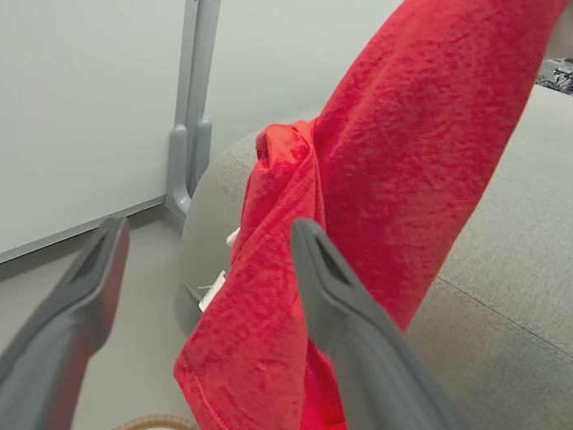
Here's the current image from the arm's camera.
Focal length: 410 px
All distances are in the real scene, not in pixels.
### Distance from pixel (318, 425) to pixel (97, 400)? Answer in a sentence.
That's roughly 39.2 centimetres.

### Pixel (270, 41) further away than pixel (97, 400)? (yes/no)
yes

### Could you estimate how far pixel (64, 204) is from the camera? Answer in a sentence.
The camera is 63.7 centimetres from pixel (64, 204).

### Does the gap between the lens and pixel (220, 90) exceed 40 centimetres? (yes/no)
yes

